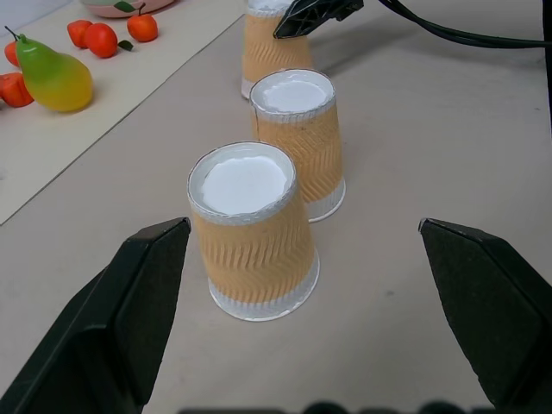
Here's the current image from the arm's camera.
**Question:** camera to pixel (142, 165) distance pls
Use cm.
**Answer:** The depth is 31.2 centimetres.

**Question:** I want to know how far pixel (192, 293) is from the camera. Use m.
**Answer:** 0.223 metres, roughly.

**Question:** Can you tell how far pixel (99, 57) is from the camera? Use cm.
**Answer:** It's about 47.4 centimetres away.

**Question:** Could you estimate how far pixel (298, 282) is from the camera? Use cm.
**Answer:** Close to 19.3 centimetres.

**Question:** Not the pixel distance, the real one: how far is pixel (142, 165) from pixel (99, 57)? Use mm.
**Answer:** It comes to 269 millimetres.

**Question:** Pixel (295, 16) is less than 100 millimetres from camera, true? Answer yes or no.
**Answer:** no

